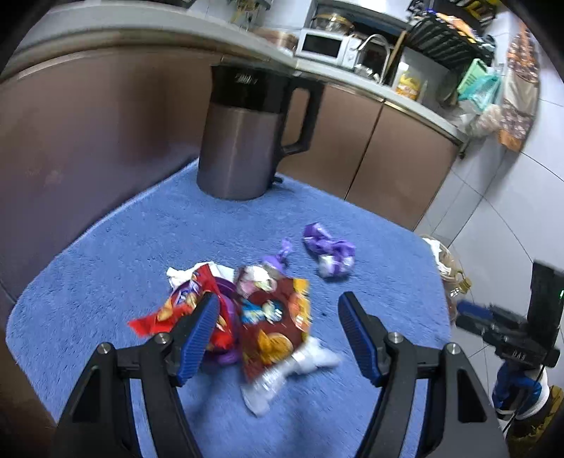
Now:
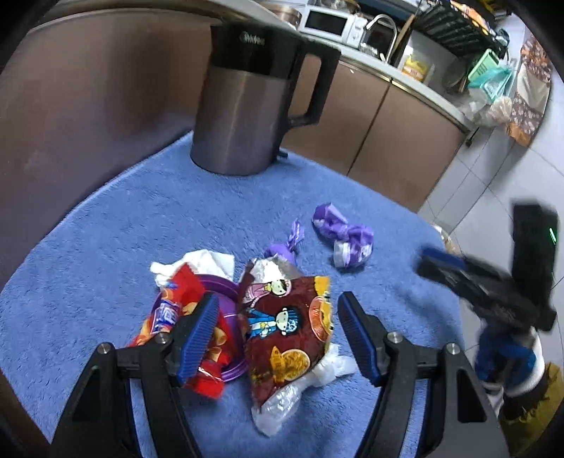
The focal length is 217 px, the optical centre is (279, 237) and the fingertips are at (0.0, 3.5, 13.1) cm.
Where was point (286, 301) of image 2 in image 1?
[272, 296]
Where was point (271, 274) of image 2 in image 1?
[260, 276]
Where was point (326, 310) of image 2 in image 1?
[305, 305]
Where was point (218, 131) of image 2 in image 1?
[220, 162]
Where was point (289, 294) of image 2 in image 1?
[275, 291]
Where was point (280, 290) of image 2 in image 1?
[267, 287]
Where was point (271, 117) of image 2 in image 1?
[266, 148]
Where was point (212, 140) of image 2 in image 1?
[215, 169]
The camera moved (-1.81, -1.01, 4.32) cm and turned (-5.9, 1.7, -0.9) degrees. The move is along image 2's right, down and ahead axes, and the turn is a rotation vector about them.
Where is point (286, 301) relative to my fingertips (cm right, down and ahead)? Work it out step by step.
In image 1: (272, 296)
Lens distortion: small
Corrected for the turn = (272, 296) rotated by (5.9, -1.7, 0.9) degrees = (265, 272)
Disparity in y = 272 − 301 = -29 px
Pixels from centre = 272 − 237 = 35 px
Depth = (focal length × move down − pixels from centre × move ahead) / disparity = (217 × (-1.01) − 35 × 4.32) / (-29) = (-219.17 − 151.2) / (-29) = -370.37 / (-29) = 12.8 cm
Right of the camera = (x − centre x) × depth / focal length = (286 − 279) × 12.8 / 217 = 0.4 cm
Down from the camera = (y − centre y) × depth / focal length = (301 − 237) × 12.8 / 217 = 3.8 cm
From the fingertips = (right, down, depth) − fingertips = (0.4, 3.8, 12.8) − (0.0, 3.5, 13.1) = (0.4, 0.3, -0.3) cm
Between the fingers? yes
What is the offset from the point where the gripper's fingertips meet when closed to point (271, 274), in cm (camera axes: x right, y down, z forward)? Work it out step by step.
In image 1: (260, 276)
Lens distortion: small
Corrected for the turn = (260, 276) rotated by (5.9, -1.7, 0.9) degrees = (253, 253)
Disparity in y = 253 − 274 = -21 px
Pixels from centre = 253 − 237 = 16 px
Depth = (focal length × move down − pixels from centre × move ahead) / disparity = (217 × (-1.01) − 16 × 4.32) / (-21) = (-219.17 − 69.12) / (-21) = -288.29 / (-21) = 13.7 cm
Right of the camera = (x − centre x) × depth / focal length = (271 − 279) × 13.7 / 217 = -0.5 cm
Down from the camera = (y − centre y) × depth / focal length = (274 − 237) × 13.7 / 217 = 2.3 cm
From the fingertips = (right, down, depth) − fingertips = (-0.5, 2.3, 13.7) − (0.0, 3.5, 13.1) = (-0.5, -1.2, 0.6) cm
Between the fingers? maybe
